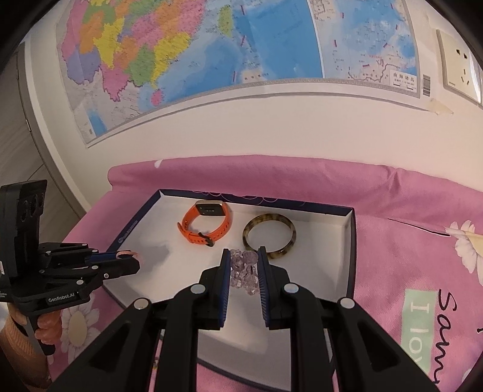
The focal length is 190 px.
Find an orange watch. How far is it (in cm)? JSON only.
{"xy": [203, 207], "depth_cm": 25.2}
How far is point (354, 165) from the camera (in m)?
0.218
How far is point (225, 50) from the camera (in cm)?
18.0
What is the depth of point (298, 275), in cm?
17.1
